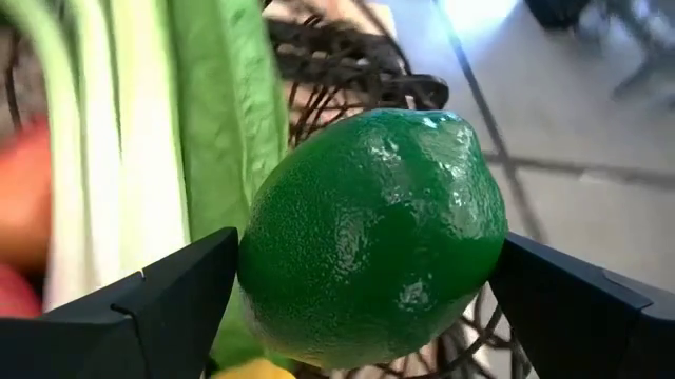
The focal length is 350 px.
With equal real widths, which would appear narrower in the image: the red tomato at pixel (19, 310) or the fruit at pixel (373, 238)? the red tomato
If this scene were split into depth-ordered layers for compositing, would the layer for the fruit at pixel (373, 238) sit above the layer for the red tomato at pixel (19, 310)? yes
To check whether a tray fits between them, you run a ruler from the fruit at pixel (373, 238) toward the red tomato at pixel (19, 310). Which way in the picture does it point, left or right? left
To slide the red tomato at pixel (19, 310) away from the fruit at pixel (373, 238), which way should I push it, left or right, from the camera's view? left
